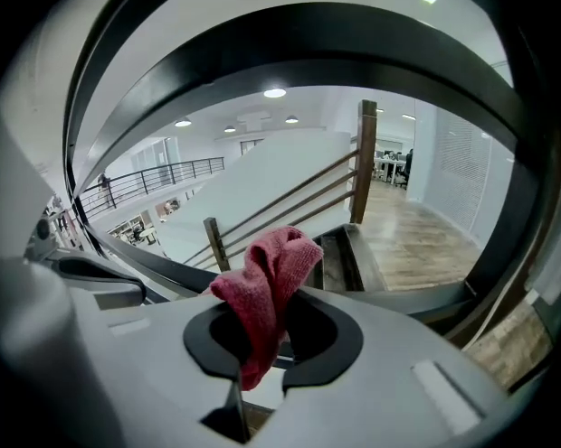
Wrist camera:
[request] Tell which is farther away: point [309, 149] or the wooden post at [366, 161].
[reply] point [309, 149]
